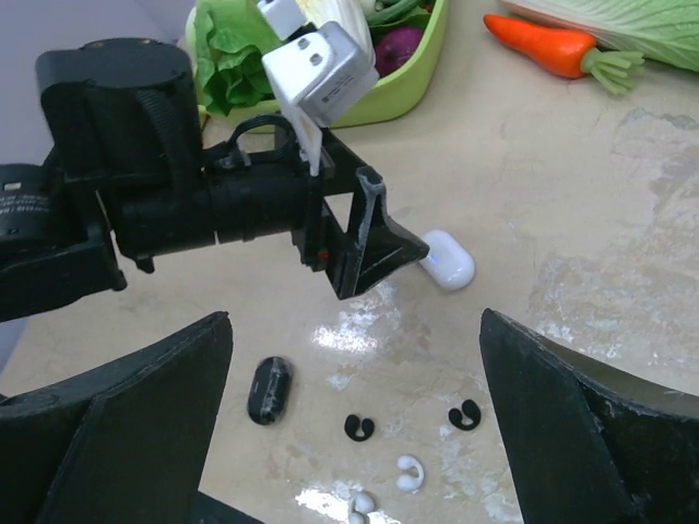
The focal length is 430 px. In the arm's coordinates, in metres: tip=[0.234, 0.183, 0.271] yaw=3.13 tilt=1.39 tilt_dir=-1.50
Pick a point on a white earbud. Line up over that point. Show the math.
White earbud: pixel (406, 483)
Spot straight below the gripper: (479, 422)
Gap right in the image ~ -0.065 m
Gap up in the image ~ -0.045 m
Image right, in the arm's axes = (cos(yaw), sin(yaw)) = (cos(3.13), sin(3.13)) = (-1.000, 0.012)
Image up, in the arm's axes = (-sin(yaw), cos(yaw)) = (-0.012, -1.000)
Move = gap right * image right + gap up * image up = -0.065 * (-1.000, 0.012) + (-0.045) * (-0.012, -1.000) = (0.066, 0.044) m
New position = tip + move = (0.234, 0.183) + (0.066, 0.044) = (0.300, 0.227) m
Length of the move = sqrt(0.066**2 + 0.044**2) = 0.079 m
Lined up before moving (within 0.02 m)? 0.079 >= 0.02, so no
